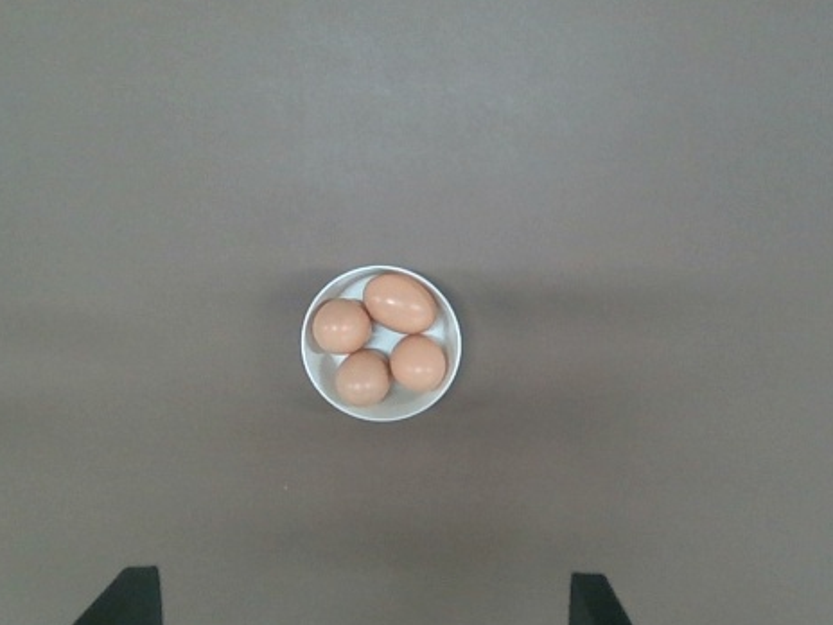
dist the white bowl located at x=403, y=403 to the egg located at x=399, y=300?
Answer:
Approx. 82 mm
Set the gripper width for the egg located at x=399, y=300: how wide is it?
Answer:
Approx. 52 mm
What's the camera depth reading for the white bowl?
Answer:
Approx. 536 mm
